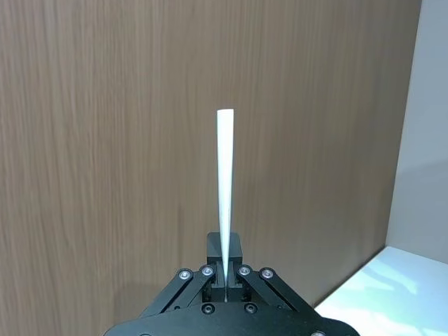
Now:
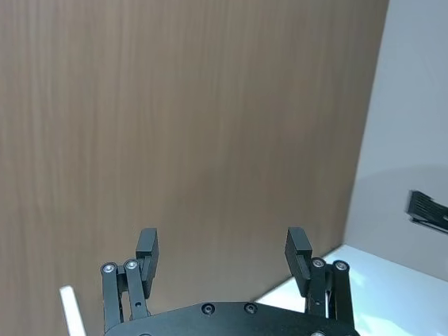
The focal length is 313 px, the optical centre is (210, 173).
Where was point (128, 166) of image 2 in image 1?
[166, 182]
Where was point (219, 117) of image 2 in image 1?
[259, 119]
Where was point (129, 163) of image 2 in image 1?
[167, 179]
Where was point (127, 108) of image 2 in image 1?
[162, 116]
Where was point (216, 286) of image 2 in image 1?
hidden
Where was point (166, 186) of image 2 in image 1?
[207, 201]
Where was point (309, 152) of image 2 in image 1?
[351, 149]
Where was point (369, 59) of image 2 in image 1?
[407, 43]
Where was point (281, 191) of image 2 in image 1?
[324, 194]
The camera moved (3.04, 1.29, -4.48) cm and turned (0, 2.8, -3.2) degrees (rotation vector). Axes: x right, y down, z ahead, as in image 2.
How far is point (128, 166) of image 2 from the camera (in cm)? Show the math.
In image 1: (166, 182)
Lens distortion: small
Without the rotation = (166, 182) rotated by (0, -2.8, 3.2) degrees = (150, 179)
Shift in x = 150 − 128 = 22 px
Pixels from centre = 150 − 210 = -60 px
Depth = (focal length × move right − pixels from centre × move ahead) ÷ shift = (313 × 3.04 − (-60) × (-4.48)) ÷ 22 = (951.52 − 268.8) ÷ 22 = 682.72 ÷ 22 = 31.0 cm
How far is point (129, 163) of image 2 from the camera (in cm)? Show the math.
In image 1: (167, 179)
Lens distortion: small
Without the rotation = (167, 179) rotated by (0, -2.8, 3.2) degrees = (151, 176)
Shift in x = 151 − 129 = 22 px
Pixels from centre = 151 − 210 = -59 px
Depth = (focal length × move right − pixels from centre × move ahead) ÷ shift = (313 × 3.04 − (-59) × (-4.48)) ÷ 22 = (951.52 − 264.32) ÷ 22 = 687.2 ÷ 22 = 31.2 cm
